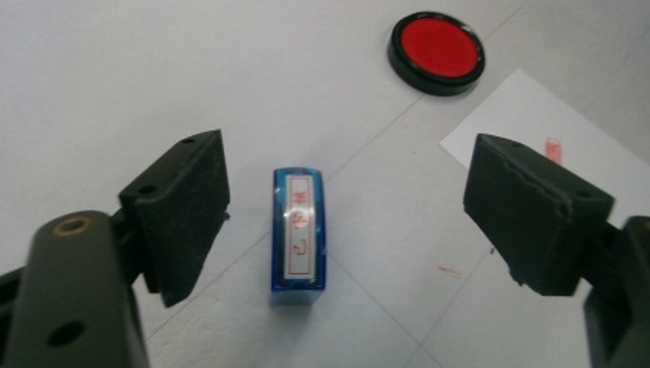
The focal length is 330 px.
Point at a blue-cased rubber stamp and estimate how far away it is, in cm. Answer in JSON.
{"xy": [299, 266], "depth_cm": 12.9}
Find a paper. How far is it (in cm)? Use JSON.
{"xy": [521, 114], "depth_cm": 23.3}
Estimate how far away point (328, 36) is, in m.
0.24
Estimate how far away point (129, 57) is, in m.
0.21
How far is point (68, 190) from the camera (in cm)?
16.8
